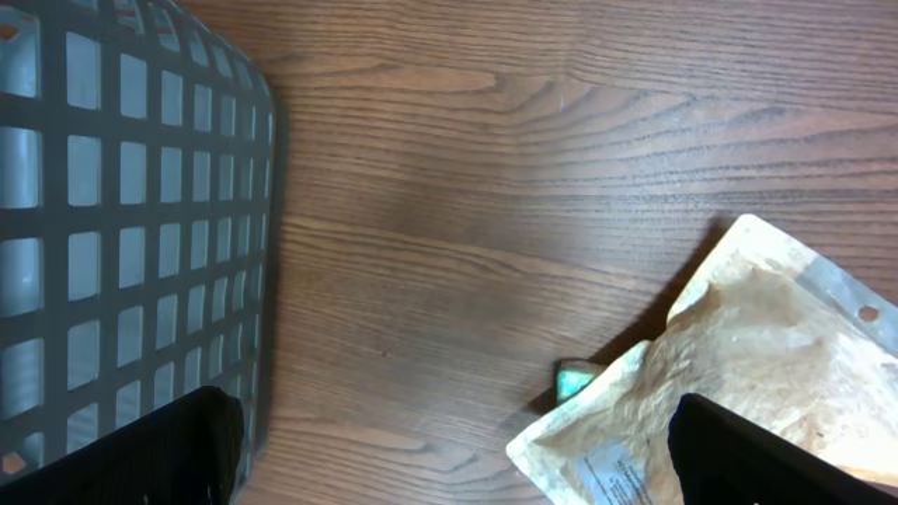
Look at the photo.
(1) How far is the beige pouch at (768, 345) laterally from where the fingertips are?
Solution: right 16.7 cm
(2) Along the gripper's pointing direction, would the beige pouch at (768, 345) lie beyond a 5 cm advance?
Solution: yes
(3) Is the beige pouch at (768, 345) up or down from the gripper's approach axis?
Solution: down
